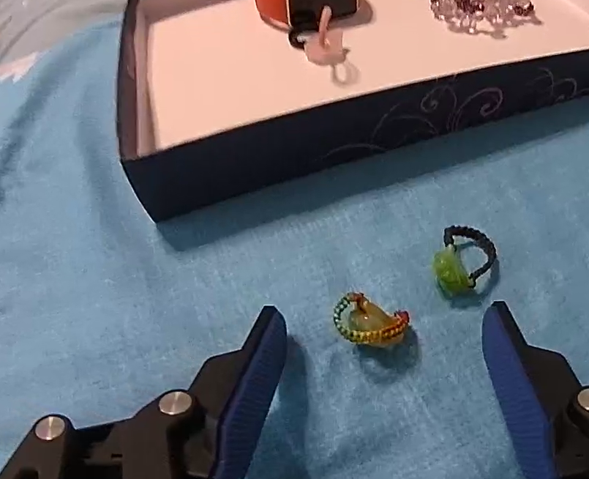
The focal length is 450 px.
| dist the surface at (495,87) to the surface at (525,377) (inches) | 5 |
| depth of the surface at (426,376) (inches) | 5 |
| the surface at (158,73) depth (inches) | 9 |
